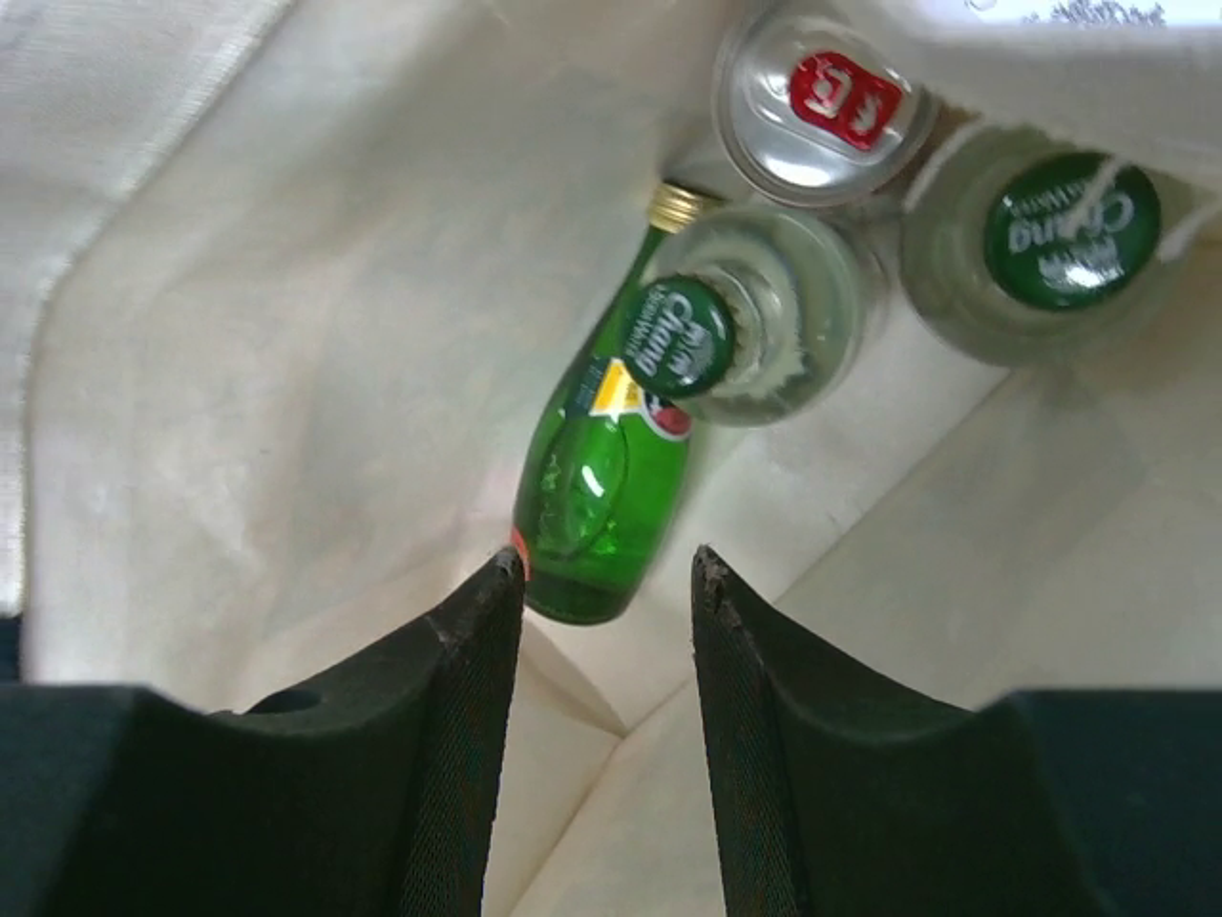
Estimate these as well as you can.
If this image loads line by line from the bottom up, which of the green bottle at (604, 469) or the green cap at (676, 323) appears on screen first?
(A) the green bottle
(B) the green cap
=> (A)
Which would a lidar pulse from the camera bounce back from later: the green cap at (676, 323) or the green bottle at (604, 469)?
(A) the green bottle
(B) the green cap
=> (A)
If the photo were a map with north at the top, would the green cap at (676, 323) be south of the green bottle at (604, 469)?
(A) yes
(B) no
=> (B)
